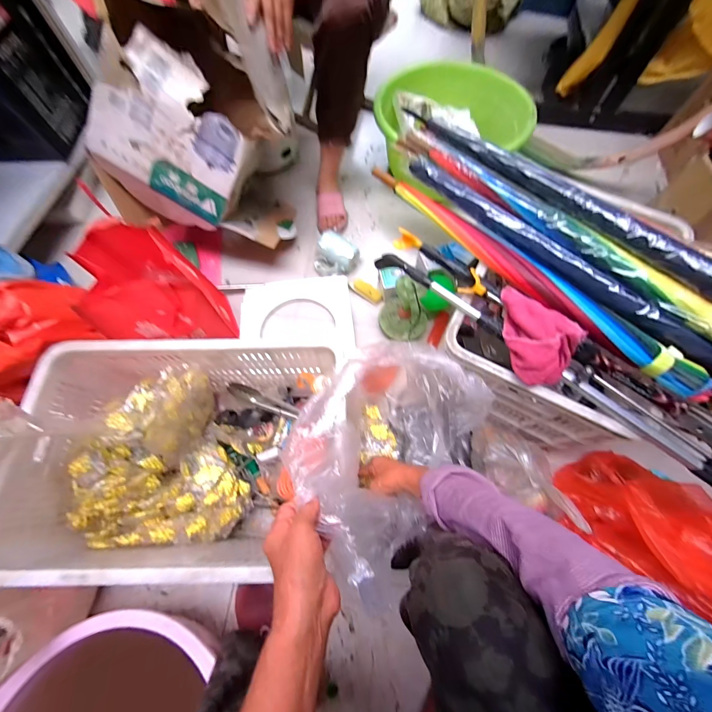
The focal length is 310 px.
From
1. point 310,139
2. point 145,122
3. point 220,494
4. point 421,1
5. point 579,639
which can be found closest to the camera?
point 579,639

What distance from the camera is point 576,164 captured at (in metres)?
1.00

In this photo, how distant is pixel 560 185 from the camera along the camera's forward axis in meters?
0.56

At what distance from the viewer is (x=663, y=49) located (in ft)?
2.92

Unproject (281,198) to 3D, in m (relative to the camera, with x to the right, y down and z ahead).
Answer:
(-0.249, -0.527, 1.026)

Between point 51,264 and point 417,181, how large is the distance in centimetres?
112.0

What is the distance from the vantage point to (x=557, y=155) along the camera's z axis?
1063mm

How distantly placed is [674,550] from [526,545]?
41.1 centimetres

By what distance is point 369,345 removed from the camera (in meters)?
0.85

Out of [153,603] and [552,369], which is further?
[153,603]

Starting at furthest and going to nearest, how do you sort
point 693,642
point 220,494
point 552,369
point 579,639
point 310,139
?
point 310,139 → point 220,494 → point 552,369 → point 579,639 → point 693,642

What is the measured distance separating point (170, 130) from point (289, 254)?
1.324ft

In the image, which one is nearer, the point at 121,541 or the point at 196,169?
the point at 121,541

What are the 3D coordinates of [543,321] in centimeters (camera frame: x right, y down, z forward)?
(30.7, -5.6, 50.2)

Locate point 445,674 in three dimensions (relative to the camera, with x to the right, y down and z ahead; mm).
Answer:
(70, 250, 241)

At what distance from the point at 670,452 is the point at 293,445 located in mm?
567

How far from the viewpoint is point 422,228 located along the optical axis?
1.02 metres

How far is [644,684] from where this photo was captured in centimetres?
17.6

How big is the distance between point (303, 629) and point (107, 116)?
0.96 metres

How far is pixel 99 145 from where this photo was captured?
2.253ft

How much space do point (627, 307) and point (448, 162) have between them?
0.45 m

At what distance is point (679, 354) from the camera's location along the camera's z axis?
1.588ft
